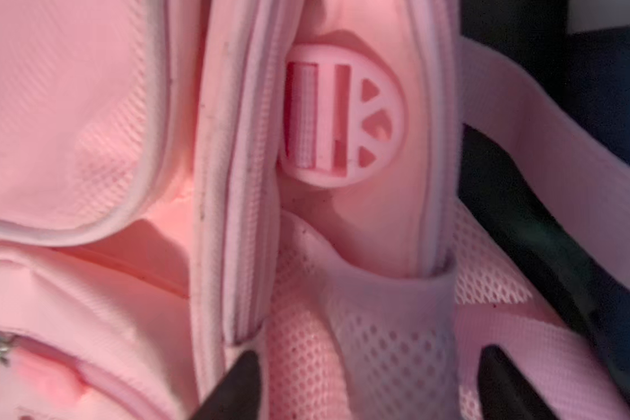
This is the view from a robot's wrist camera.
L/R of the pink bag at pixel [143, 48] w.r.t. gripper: left
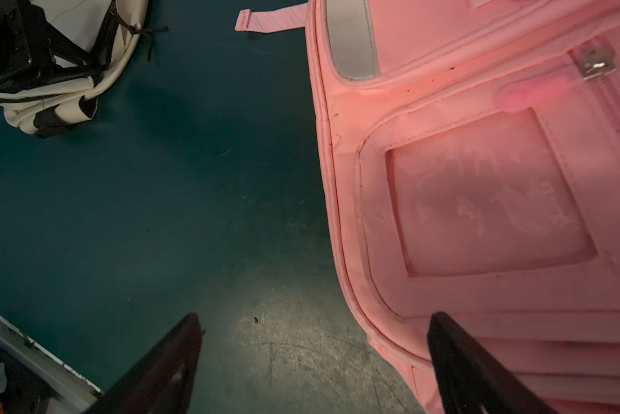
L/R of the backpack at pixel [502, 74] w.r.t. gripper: right
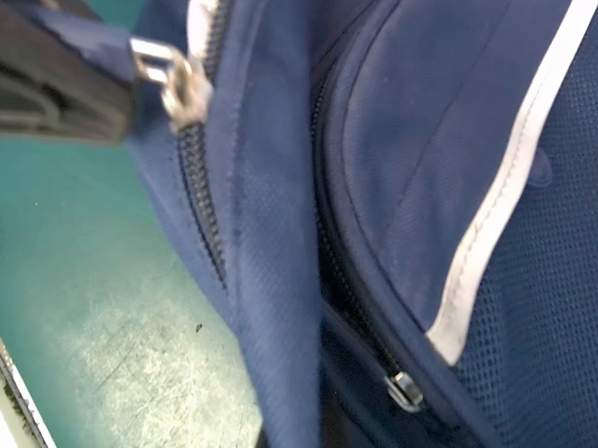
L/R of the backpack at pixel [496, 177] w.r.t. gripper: right
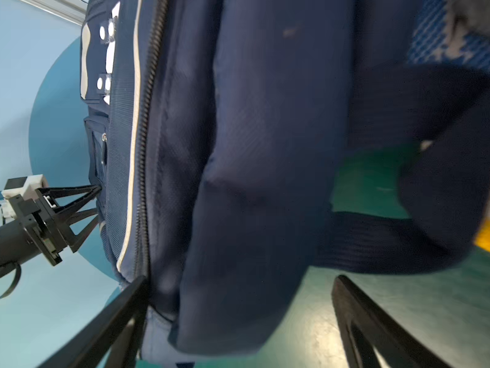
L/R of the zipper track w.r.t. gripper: left
